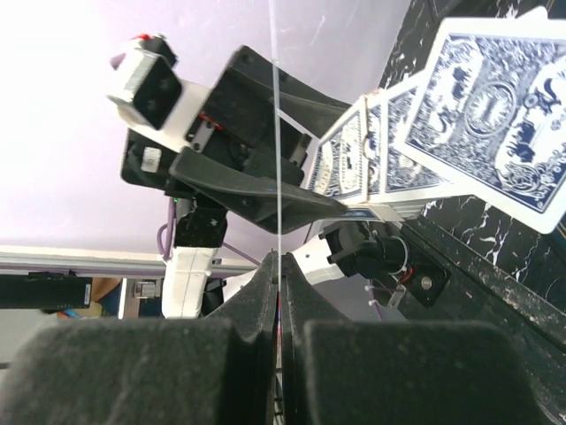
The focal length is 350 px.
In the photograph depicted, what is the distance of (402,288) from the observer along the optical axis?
0.588m

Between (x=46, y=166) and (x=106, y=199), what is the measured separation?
0.392ft

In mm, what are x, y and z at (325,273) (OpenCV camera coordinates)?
(66, 88, 536)

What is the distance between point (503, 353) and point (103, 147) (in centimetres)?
73.5

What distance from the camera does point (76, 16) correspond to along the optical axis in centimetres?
54.9

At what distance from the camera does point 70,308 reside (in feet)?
2.818

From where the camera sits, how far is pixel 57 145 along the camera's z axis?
62.9cm

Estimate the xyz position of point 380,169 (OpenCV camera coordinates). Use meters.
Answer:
(0.055, -0.026, 0.197)

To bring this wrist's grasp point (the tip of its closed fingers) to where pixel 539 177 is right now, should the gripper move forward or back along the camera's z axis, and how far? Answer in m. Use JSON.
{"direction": "back", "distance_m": 0.033}

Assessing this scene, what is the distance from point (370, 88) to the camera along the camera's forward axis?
0.746 meters

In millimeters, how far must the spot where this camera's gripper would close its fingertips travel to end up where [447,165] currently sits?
86

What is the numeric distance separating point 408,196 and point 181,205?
0.284 meters

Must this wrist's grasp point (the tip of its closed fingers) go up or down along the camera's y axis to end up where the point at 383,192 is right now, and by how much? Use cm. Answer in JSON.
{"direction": "up", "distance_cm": 3.3}

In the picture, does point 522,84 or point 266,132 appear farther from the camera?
point 266,132

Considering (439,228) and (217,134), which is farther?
(439,228)

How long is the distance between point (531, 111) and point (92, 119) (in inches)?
26.81

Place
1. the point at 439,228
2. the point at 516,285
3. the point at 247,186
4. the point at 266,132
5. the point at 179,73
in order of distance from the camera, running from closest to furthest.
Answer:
1. the point at 247,186
2. the point at 266,132
3. the point at 516,285
4. the point at 439,228
5. the point at 179,73

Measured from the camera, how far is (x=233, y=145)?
0.281 metres

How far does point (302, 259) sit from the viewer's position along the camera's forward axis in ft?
1.799

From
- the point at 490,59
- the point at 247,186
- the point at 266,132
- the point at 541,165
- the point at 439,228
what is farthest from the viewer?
the point at 439,228

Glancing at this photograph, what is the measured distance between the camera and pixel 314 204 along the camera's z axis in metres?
0.228

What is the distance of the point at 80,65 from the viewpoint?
58.1 cm

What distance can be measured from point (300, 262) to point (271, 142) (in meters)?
0.289

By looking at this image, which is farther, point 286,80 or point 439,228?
point 439,228

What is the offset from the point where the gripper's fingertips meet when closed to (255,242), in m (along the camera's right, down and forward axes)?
(-0.070, 0.046, 0.725)

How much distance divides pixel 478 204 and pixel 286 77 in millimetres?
357

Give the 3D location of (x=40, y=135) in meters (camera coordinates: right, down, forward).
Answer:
(-0.435, -0.143, 0.613)
